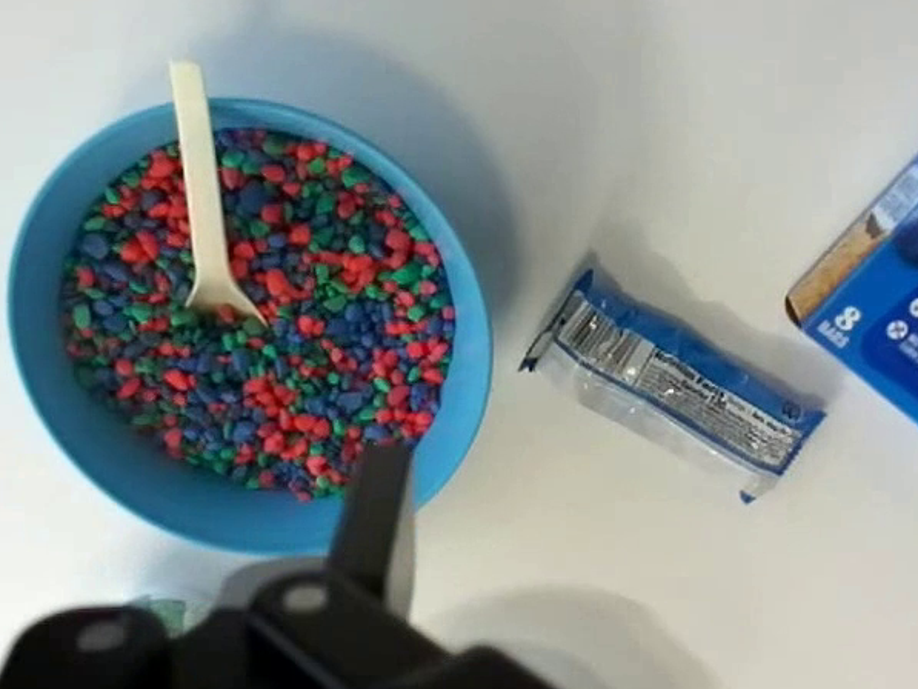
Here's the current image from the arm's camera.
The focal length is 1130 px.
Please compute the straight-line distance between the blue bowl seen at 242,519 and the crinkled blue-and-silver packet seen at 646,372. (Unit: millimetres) About 170 mm
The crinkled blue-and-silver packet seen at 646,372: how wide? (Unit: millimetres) About 45 mm
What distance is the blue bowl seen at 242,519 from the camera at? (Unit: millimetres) About 448 mm
